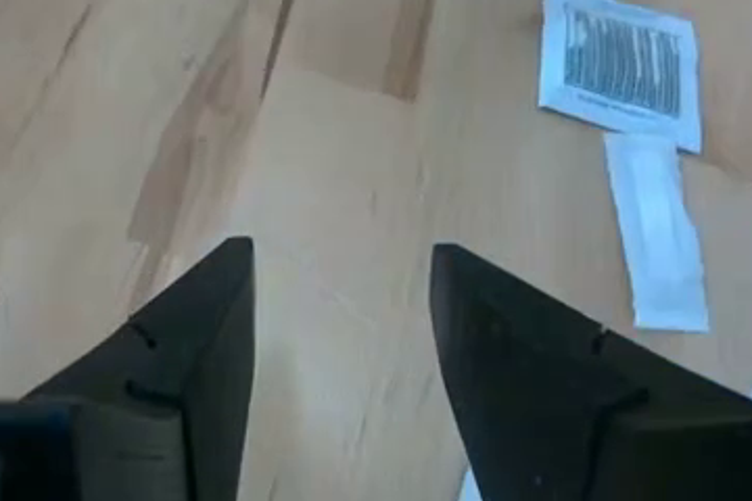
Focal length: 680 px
I want to know the distance between the gripper fingertips and the narrow strip at x=652, y=230. [centimeters] Round it. About 13 cm.
